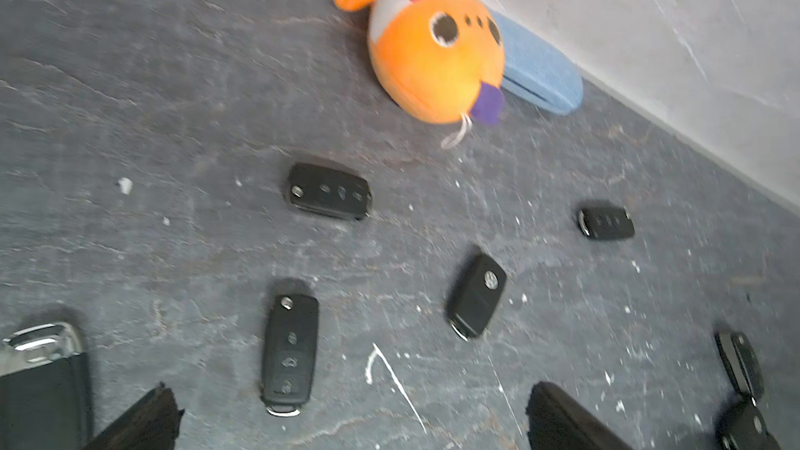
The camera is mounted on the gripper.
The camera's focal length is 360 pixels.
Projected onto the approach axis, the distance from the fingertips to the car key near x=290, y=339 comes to 4.4 in.
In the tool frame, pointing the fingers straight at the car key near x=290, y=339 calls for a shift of 1.6 in left and 3.6 in down.
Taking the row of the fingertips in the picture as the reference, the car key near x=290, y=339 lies above it.
